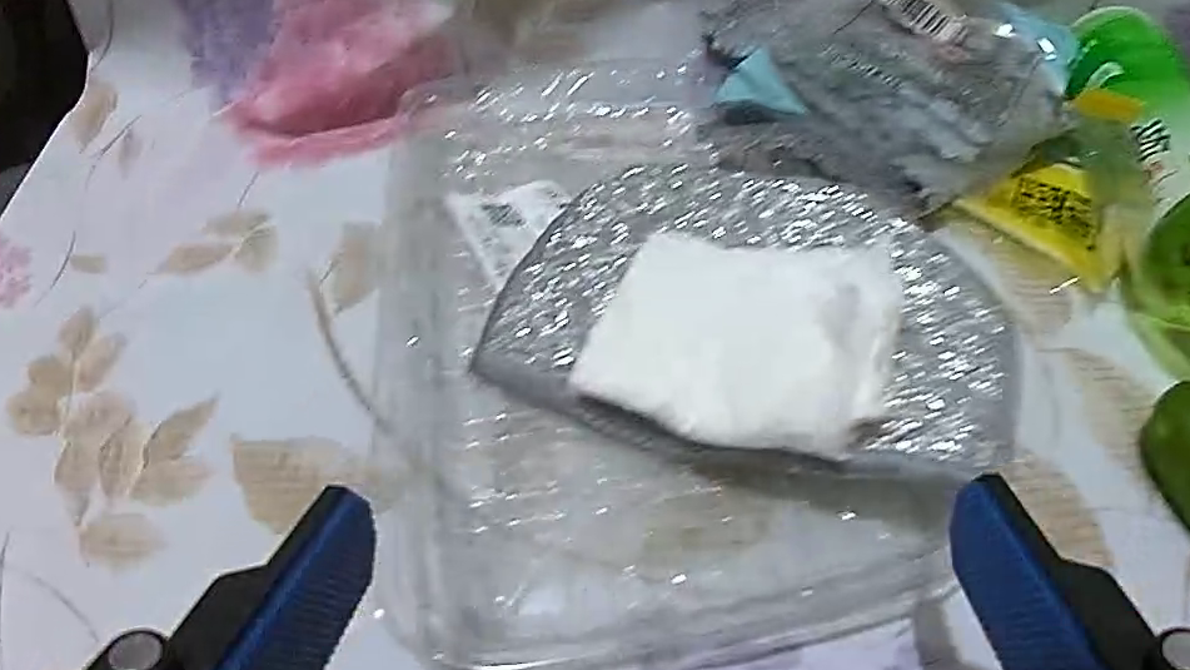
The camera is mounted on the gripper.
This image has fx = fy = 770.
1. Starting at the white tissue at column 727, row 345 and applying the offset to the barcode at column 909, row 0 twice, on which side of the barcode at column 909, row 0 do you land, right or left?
right
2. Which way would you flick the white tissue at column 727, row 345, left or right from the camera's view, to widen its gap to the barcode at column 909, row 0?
left
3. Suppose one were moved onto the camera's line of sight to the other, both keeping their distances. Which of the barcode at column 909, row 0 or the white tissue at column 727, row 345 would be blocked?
the barcode
